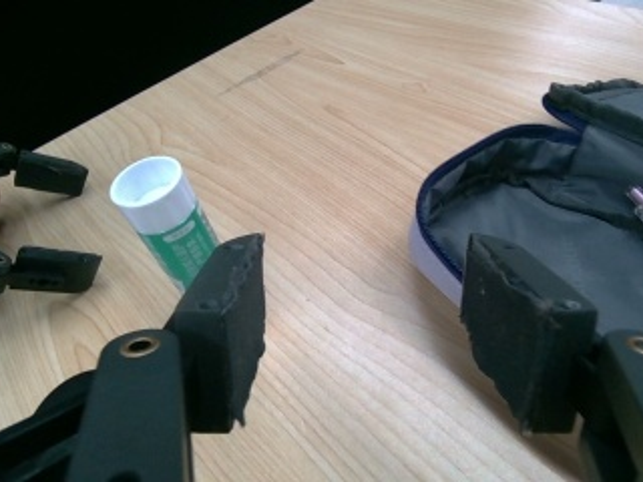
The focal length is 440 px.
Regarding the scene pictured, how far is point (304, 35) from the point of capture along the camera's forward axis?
414mm

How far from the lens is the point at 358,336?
0.665 ft

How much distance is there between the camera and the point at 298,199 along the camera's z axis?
26.9 centimetres

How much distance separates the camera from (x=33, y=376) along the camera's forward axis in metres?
0.219

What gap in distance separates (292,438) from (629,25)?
0.392 meters

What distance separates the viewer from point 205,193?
0.287m

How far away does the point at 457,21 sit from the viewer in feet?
1.267

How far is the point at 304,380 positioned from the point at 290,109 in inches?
8.53

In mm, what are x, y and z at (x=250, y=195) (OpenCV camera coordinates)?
(-45, -29, 279)

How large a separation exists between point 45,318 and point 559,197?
11.16 inches

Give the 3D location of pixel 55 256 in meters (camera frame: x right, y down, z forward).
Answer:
(-0.136, 0.008, 0.225)

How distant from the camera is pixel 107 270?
258mm

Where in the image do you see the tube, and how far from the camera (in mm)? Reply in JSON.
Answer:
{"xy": [167, 217], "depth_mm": 148}

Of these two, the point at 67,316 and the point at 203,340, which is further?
the point at 67,316

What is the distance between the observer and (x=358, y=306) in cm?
21.3

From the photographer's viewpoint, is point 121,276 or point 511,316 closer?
point 511,316

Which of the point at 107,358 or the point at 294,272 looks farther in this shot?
the point at 294,272

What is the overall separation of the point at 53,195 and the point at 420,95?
276mm
